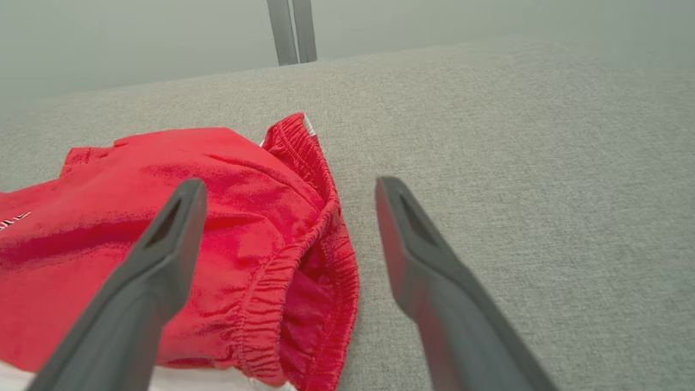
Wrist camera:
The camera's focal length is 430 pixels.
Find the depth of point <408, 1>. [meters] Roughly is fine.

0.72 m

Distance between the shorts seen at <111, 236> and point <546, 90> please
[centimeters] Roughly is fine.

35 cm

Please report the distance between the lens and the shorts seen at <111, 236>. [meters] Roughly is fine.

0.23 m

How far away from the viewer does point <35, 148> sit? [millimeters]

360 mm

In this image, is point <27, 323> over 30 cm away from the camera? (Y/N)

N

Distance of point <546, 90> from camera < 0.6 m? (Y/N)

Y

